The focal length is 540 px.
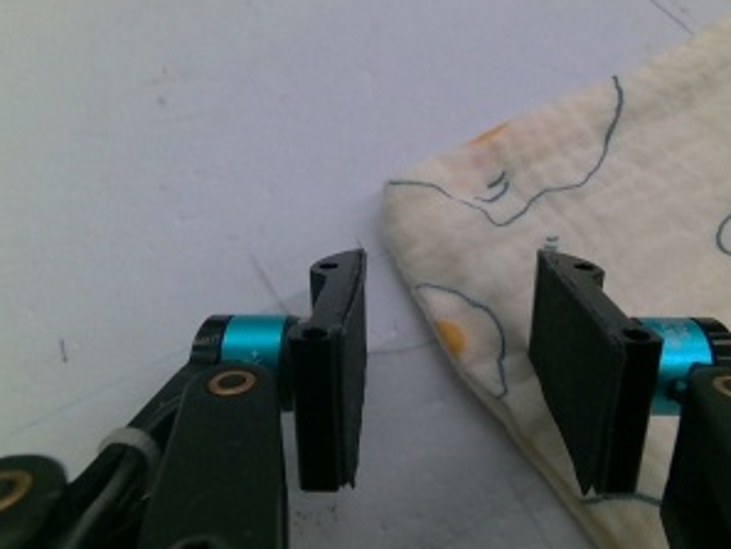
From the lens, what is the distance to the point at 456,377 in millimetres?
109

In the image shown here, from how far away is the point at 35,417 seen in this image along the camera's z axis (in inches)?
4.31

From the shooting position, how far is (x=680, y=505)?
65 mm

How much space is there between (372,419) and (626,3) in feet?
0.498

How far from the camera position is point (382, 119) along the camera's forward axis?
0.469ft

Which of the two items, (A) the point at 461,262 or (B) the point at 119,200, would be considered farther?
(B) the point at 119,200

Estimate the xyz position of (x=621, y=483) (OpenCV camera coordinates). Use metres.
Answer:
(0.034, 0.028, 0.069)

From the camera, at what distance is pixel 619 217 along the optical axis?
0.125 meters

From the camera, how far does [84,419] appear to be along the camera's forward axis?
10.9 cm

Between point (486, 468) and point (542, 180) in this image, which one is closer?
point (486, 468)

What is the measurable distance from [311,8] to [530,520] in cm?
15.3

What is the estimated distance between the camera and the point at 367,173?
135mm

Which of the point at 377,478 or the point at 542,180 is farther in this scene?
the point at 542,180

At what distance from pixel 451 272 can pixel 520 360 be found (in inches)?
1.14

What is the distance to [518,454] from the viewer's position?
0.101 m

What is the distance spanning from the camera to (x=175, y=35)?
162 mm

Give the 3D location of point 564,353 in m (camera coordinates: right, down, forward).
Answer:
(0.030, 0.012, 0.079)

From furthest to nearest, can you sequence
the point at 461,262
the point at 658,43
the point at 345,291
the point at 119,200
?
the point at 658,43, the point at 119,200, the point at 461,262, the point at 345,291

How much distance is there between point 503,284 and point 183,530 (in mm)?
70

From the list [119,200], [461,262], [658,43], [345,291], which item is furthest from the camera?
[658,43]

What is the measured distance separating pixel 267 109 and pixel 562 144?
0.079 m

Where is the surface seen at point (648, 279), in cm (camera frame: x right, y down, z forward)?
(5.9, 0.1, 10.7)

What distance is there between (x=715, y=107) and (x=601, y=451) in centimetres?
12.1
